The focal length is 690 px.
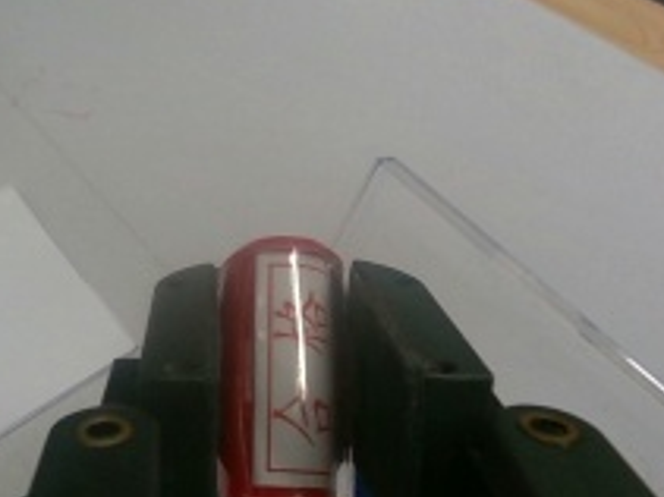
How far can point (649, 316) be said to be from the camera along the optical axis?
1.003 ft

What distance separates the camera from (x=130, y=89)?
36.1 centimetres

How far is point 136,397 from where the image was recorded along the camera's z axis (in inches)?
2.96

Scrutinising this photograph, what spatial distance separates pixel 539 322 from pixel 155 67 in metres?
0.238

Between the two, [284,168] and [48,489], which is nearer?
[48,489]

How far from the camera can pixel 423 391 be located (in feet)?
0.250

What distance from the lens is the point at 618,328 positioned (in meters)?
0.299

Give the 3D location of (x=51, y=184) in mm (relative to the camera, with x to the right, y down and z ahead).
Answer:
(-133, -31, 311)

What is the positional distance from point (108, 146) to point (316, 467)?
0.276 metres

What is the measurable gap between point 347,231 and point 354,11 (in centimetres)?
17.7

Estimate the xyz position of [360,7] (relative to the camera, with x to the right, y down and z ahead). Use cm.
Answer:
(1.5, -14.6, 43.1)

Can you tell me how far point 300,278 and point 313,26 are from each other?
33.9cm

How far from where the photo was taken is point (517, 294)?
0.304 meters

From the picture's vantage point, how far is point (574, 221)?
336 mm

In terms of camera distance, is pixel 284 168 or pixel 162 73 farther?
pixel 162 73

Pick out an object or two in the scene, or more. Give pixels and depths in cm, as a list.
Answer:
- red cylindrical stamp [287,391]: 9.3 cm

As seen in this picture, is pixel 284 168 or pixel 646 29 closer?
pixel 284 168

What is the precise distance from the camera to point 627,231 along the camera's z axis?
0.336 meters
